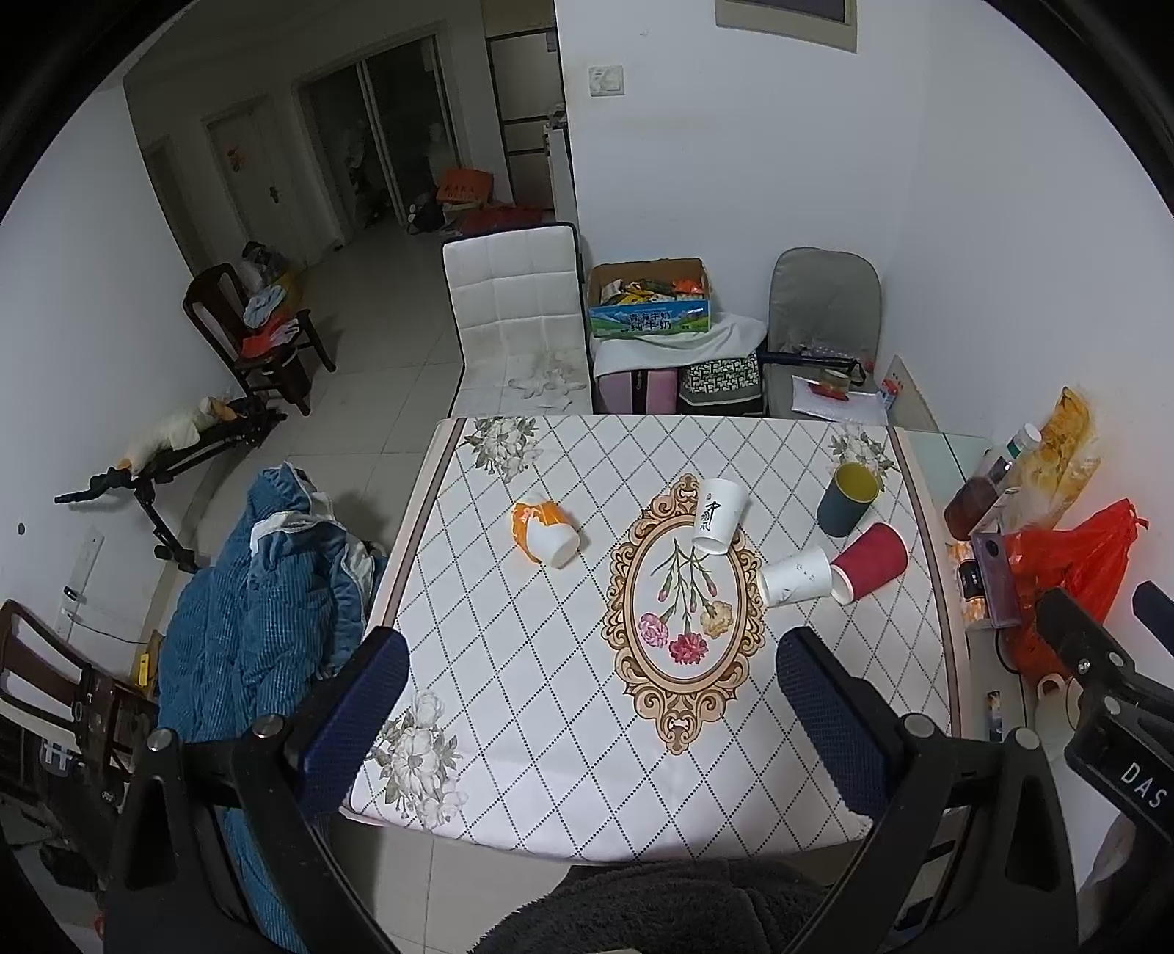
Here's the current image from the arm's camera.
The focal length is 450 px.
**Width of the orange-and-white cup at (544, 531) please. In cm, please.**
It's about 7.4cm across.

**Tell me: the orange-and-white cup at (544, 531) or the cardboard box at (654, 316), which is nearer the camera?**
The orange-and-white cup, it seems.

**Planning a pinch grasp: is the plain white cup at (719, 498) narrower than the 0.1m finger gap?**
yes

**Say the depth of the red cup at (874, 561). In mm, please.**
Around 503mm.

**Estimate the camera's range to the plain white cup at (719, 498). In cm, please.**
59.0cm from the camera.

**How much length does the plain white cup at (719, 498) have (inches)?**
4.1in.

